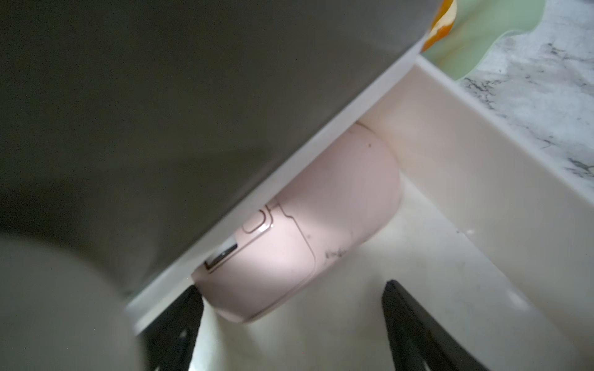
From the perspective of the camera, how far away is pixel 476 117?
0.065m

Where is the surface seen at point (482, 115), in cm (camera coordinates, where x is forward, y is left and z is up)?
(6.3, -5.9, 1.8)

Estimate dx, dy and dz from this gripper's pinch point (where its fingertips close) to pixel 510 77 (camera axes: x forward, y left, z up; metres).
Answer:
(0.101, -0.210, 0.141)

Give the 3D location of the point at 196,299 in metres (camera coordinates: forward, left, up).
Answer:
(0.086, 0.039, -0.046)

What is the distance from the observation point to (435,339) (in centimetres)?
6.5

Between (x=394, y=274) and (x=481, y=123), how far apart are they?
70 mm

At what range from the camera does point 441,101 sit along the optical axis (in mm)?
70

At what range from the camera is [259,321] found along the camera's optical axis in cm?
10.1

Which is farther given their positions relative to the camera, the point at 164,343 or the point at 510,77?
the point at 510,77

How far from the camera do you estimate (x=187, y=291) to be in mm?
87

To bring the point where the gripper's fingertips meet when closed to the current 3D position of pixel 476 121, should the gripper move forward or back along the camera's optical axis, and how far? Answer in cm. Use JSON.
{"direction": "back", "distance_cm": 3.0}

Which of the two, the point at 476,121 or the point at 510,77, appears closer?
the point at 476,121

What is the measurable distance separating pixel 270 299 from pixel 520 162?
0.091m

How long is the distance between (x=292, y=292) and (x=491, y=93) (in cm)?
25.1

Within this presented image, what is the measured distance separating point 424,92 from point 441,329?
75 mm

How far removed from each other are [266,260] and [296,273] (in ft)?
0.038

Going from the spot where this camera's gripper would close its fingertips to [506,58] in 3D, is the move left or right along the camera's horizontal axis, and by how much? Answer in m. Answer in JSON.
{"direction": "right", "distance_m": 0.204}

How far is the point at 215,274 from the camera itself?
7.8 cm

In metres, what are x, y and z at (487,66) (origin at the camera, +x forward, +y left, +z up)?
(0.197, -0.189, 0.100)

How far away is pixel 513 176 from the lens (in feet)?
0.220

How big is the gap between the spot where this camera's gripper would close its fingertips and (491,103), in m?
0.238

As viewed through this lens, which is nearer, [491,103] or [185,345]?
[185,345]

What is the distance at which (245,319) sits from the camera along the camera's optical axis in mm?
79

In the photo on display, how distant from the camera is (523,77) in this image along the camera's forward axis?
19.4 centimetres
